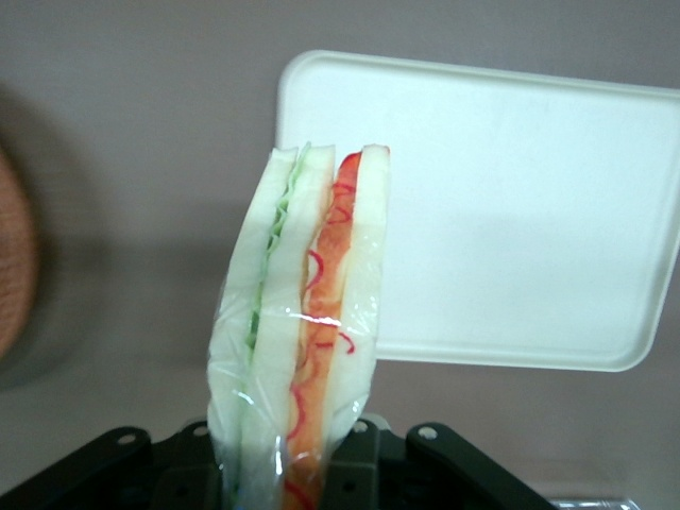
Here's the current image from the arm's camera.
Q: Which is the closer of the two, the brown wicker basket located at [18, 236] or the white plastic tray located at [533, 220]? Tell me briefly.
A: Looks like the brown wicker basket.
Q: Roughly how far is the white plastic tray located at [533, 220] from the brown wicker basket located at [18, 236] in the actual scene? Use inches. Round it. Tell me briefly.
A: ~17 in
